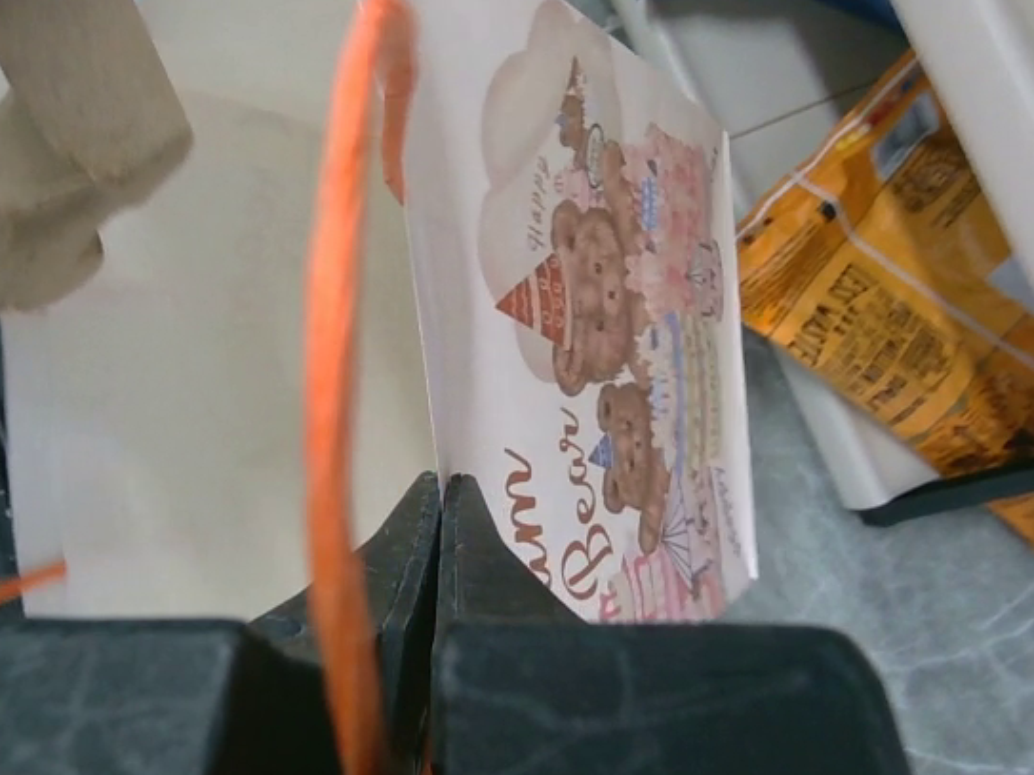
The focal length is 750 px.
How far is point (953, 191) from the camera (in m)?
0.385
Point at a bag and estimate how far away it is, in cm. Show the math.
Position in the image: (884, 277)
Endpoints: (815, 156), (969, 471)
Size in pixels = √((969 − 815)² + (471 − 156)²) = 351 px
Physical size ≈ 19.1 cm
Distance from the camera = focal length × physical size ÷ size in pixels = 750 × 19.1 ÷ 351 = 40.8 cm
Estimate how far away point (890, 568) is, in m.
0.446
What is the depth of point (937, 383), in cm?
39.5
